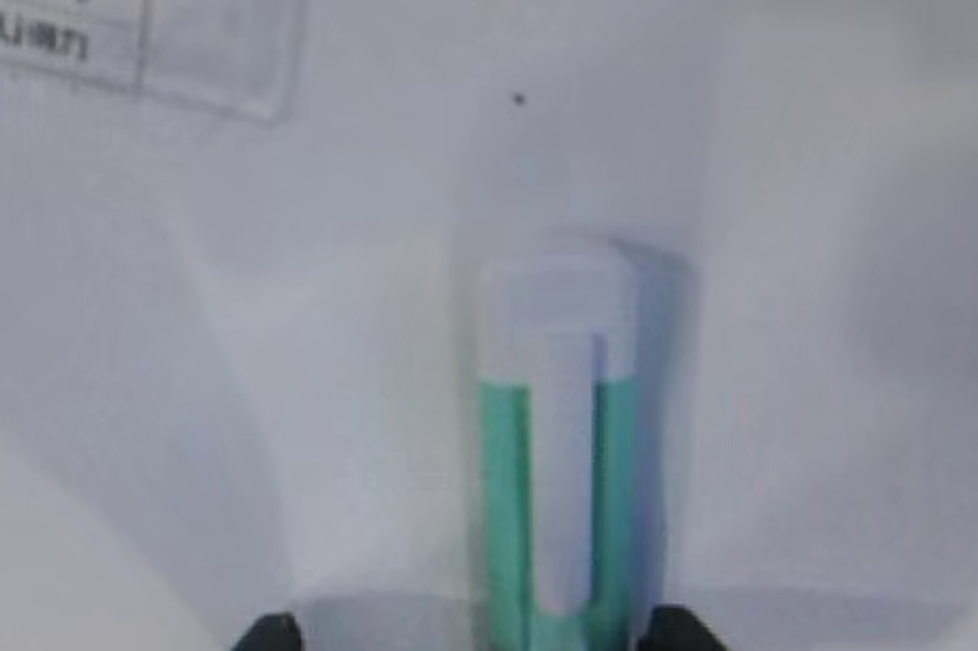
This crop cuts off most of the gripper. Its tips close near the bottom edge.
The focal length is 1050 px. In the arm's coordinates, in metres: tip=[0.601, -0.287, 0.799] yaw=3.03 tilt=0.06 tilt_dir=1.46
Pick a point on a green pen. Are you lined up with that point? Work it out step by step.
Green pen: pixel (557, 594)
Spot straight below the gripper: (464, 625)
Offset right in the image ≈ 0.010 m
Offset up in the image ≈ 0.012 m
Image right, in the arm's axes = (cos(yaw), sin(yaw)) = (cos(3.03), sin(3.03)) = (-0.994, 0.111)
Image up, in the arm's axes = (-sin(yaw), cos(yaw)) = (-0.111, -0.994)
Move = offset right × image right + offset up × image up = 0.010 × (-0.994, 0.111) + 0.012 × (-0.111, -0.994) = (-0.011, -0.011) m
New position = tip + move = (0.601, -0.287) + (-0.011, -0.011) = (0.590, -0.298) m
Distance to move = √((-0.011)² + (-0.011)²) = 0.016 m
Lined up (within 0.02 m)? 0.016 < 0.02, so yes
